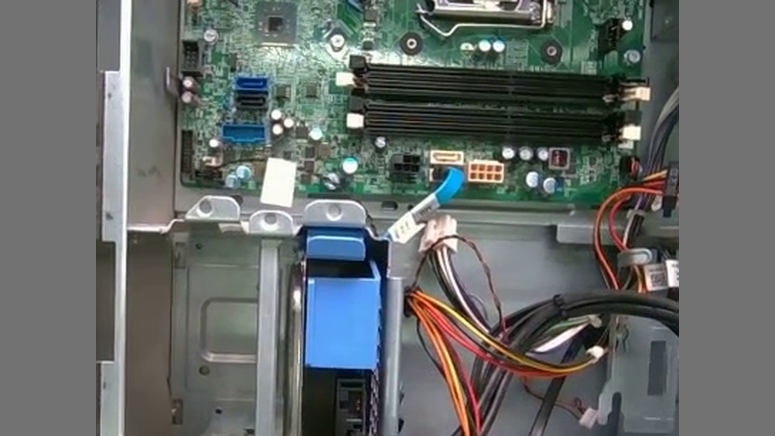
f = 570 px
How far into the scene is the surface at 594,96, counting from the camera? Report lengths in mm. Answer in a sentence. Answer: That's 317 millimetres.
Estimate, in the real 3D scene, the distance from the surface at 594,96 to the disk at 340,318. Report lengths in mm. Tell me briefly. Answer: Close to 219 millimetres.
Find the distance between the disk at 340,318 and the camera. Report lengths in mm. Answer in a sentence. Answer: The disk at 340,318 sits about 160 millimetres away.
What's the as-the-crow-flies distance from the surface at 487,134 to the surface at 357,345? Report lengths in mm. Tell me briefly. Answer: Close to 178 millimetres.
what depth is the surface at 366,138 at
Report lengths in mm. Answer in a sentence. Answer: The depth is 304 millimetres.
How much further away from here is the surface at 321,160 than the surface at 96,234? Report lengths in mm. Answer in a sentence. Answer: It's 161 millimetres deeper.
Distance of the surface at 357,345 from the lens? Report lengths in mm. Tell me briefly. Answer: 161 millimetres from the camera.
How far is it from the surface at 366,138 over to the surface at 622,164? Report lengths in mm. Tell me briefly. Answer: Close to 140 millimetres.
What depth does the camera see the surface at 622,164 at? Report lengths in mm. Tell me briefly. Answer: Somewhere near 322 millimetres.
